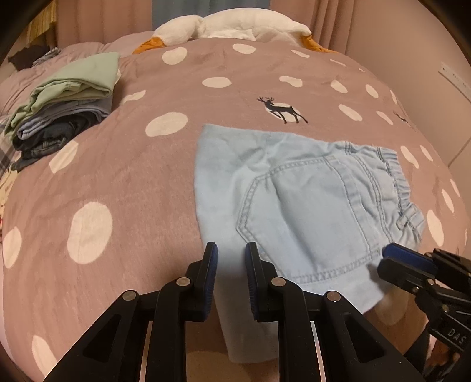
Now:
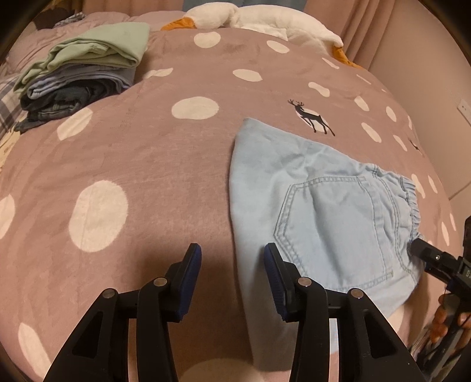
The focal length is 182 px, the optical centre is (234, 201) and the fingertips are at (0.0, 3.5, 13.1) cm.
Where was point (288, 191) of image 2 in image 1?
[249, 185]
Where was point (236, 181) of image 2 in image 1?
[199, 185]
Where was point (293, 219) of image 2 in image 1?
[253, 211]
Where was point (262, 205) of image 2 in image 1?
[225, 203]
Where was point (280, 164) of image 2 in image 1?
[239, 162]
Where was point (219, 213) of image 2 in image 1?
[188, 215]
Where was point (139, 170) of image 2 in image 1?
[120, 189]
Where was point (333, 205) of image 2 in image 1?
[295, 191]
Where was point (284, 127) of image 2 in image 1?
[248, 125]
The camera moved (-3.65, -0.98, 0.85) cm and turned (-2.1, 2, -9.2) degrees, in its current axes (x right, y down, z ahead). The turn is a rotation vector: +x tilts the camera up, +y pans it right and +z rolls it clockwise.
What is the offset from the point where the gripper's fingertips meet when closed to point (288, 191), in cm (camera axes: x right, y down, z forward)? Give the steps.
Same point in image 1: (249, 185)
Lens distortion: small
With the camera's turn undone = (249, 185) rotated by (2.1, -2, 9.2) degrees = (246, 180)
Parallax in x = 246 - 288 = -42 px
Pixels from centre = 246 - 234 = 12 px
Depth = (focal length * move right - pixels from centre * move ahead) / parallax = (182 * (-3.65) - 12 * 0.85) / (-42) = (-664.3 - 10.2) / (-42) = -674.5 / (-42) = 16.1 cm
Right of the camera: about 4.9 cm
Down from the camera: about -0.9 cm
From the fingertips = (right, down, depth) - fingertips = (4.9, -0.9, 16.1) - (0.0, 3.5, 13.1) = (4.9, -4.4, 3.0) cm
Between the fingers? no
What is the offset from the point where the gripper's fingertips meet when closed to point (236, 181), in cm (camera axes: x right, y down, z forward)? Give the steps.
Same point in image 1: (199, 185)
Lens distortion: small
With the camera's turn undone = (199, 185) rotated by (2.1, -2, 9.2) degrees = (196, 172)
Parallax in x = 196 - 236 = -40 px
Pixels from centre = 196 - 234 = -38 px
Depth = (focal length * move right - pixels from centre * move ahead) / parallax = (182 * (-3.65) - (-38) * 0.85) / (-40) = (-664.3 - (-32.3)) / (-40) = -632 / (-40) = 15.8 cm
Right of the camera = (x - centre x) * depth / focal length = (236 - 234) * 15.8 / 182 = 0.2 cm
Down from the camera = (y - centre y) * depth / focal length = (181 - 201) * 15.8 / 182 = -1.7 cm
From the fingertips = (right, down, depth) - fingertips = (0.2, -1.7, 15.8) - (0.0, 3.5, 13.1) = (0.2, -5.2, 2.7) cm
Between the fingers? no
